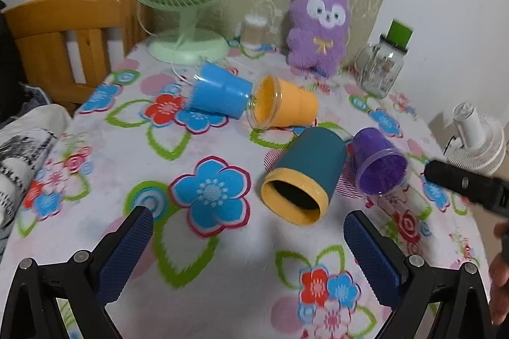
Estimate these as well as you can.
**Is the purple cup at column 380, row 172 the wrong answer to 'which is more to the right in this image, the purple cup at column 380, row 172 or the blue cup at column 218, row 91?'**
No

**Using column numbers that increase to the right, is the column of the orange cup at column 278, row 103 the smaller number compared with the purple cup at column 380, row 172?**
Yes

